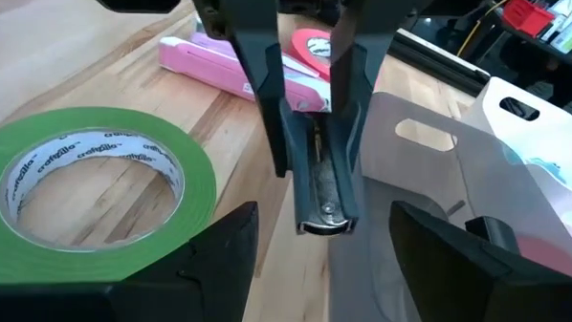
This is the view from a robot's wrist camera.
depth of the surface at (384, 117)
Round it.
Roughly 24 cm.
Say the depth of the surface at (527, 188). Round it.
About 22 cm.
Assess if the surface at (426, 132) is at a larger distance from the camera than the surface at (341, 143). Return a boolean.
true
Quick one: the surface at (136, 150) nearer the lens than the surface at (270, 33)? Return a boolean.
false
Distance of the surface at (275, 32) from the lens? Round it.
12 cm, roughly.
